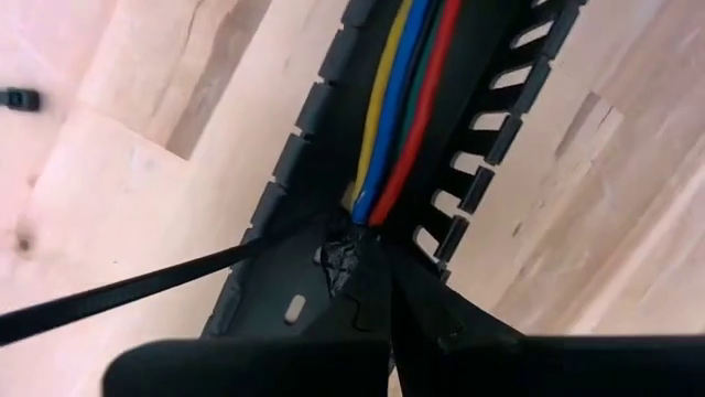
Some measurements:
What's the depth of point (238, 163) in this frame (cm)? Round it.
13 cm, roughly.
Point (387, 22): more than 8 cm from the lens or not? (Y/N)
Y.
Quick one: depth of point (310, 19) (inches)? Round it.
Roughly 5 in from the viewpoint.
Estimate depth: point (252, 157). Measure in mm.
About 132 mm.
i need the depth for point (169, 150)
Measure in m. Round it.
It's about 0.13 m away.
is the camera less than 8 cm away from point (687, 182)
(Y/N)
N.
